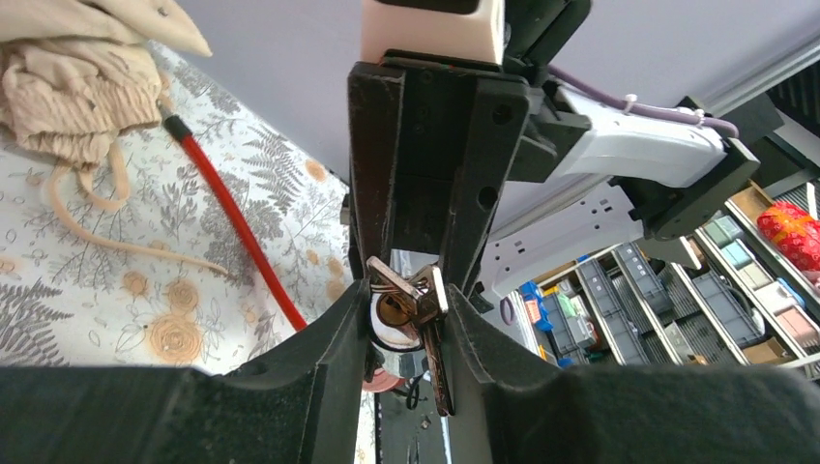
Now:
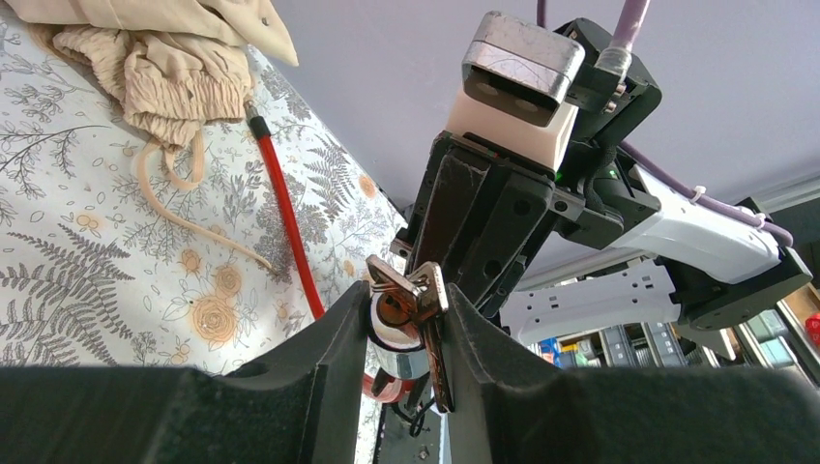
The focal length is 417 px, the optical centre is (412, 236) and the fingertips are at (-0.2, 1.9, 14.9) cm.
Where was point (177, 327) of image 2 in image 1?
[135, 356]
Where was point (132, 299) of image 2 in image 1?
[76, 337]
